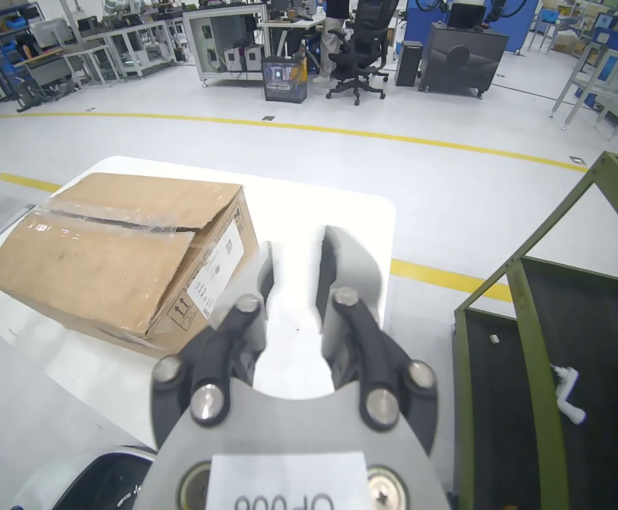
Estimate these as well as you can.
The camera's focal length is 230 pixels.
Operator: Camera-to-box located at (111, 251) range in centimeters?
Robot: About 28.2 centimeters.
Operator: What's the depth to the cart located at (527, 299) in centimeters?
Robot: About 54.6 centimeters.
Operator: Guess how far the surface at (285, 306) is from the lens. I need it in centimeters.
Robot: About 40.2 centimeters.
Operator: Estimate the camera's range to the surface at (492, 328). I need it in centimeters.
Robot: About 80.1 centimeters.
